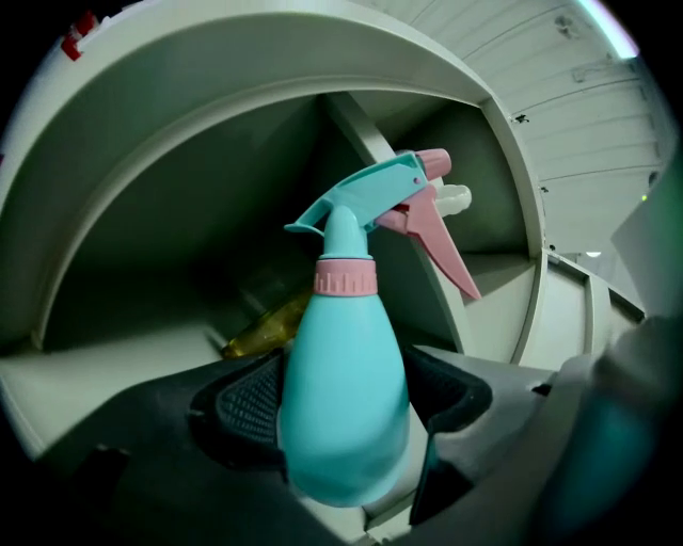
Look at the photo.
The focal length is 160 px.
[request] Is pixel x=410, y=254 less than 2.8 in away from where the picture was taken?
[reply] No
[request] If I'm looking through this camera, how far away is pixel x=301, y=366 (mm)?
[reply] It's about 61 mm away.
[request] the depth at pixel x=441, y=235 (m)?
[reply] Its depth is about 0.065 m.
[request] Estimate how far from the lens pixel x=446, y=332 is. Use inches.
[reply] 5.8 in from the camera.
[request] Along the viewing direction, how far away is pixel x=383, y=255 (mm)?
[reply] I'd estimate 161 mm.
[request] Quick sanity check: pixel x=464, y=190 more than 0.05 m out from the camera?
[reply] Yes
